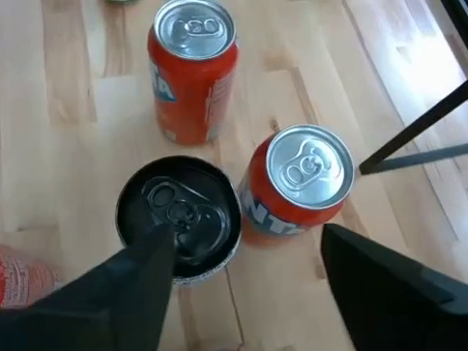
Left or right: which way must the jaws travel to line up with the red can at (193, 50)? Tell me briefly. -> Left for the red can at (193, 50).
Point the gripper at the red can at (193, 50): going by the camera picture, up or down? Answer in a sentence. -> Go up to aim at the red can at (193, 50).
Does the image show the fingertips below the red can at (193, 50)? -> Yes.
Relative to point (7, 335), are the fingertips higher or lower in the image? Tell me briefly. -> In the image, the fingertips appear higher than point (7, 335).
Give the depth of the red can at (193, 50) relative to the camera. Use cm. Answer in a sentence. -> The depth is 22.0 centimetres.
